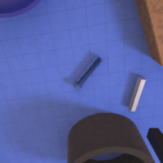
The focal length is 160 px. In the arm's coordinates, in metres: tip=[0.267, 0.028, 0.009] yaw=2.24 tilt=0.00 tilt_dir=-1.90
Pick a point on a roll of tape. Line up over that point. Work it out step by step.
Roll of tape: pixel (107, 139)
Where the gripper would land: (68, 69)
Offset right in the picture ≈ 0.036 m
Offset up in the picture ≈ -0.056 m
Picture right, in the arm's axes = (cos(yaw), sin(yaw)) = (cos(2.24), sin(2.24)) = (-0.620, 0.784)
Picture up, in the arm's axes = (-sin(yaw), cos(yaw)) = (-0.784, -0.620)
Move = offset right × picture right + offset up × picture up = 0.036 × (-0.620, 0.784) + (-0.056) × (-0.784, -0.620) = (0.022, 0.063) m
Goal = tip + move = (0.267, 0.028) + (0.022, 0.063) = (0.289, 0.091) m
Distance to move = √(0.022² + 0.063²) = 0.067 m
Lined up to begin with (within 0.02 m)? 0.067 ≥ 0.02, so no
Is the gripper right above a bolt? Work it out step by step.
Bolt: pixel (87, 74)
Where the gripper would land: (68, 69)
Offset right in the picture ≈ 0.018 m
Offset up in the picture ≈ -0.003 m
Picture right, in the arm's axes = (cos(yaw), sin(yaw)) = (cos(2.24), sin(2.24)) = (-0.620, 0.784)
Picture up, in the arm's axes = (-sin(yaw), cos(yaw)) = (-0.784, -0.620)
Move = offset right × picture right + offset up × picture up = 0.018 × (-0.620, 0.784) + (-0.003) × (-0.784, -0.620) = (-0.009, 0.016) m
Goal = tip + move = (0.267, 0.028) + (-0.009, 0.016) = (0.258, 0.044) m
Distance to move = √((-0.009)² + 0.016²) = 0.018 m
Lined up (within 0.02 m)? 0.018 < 0.02, so yes
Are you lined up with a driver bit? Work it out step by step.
Driver bit: pixel (137, 93)
Where the gripper would land: (68, 69)
Offset right in the picture ≈ 0.070 m
Offset up in the picture ≈ -0.025 m
Picture right, in the arm's axes = (cos(yaw), sin(yaw)) = (cos(2.24), sin(2.24)) = (-0.620, 0.784)
Picture up, in the arm's axes = (-sin(yaw), cos(yaw)) = (-0.784, -0.620)
Move = offset right × picture right + offset up × picture up = 0.070 × (-0.620, 0.784) + (-0.025) × (-0.784, -0.620) = (-0.024, 0.070) m
Goal = tip + move = (0.267, 0.028) + (-0.024, 0.070) = (0.243, 0.098) m
Distance to move = √((-0.024)² + 0.070²) = 0.074 m
Lined up (within 0.02 m)? 0.074 ≥ 0.02, so no
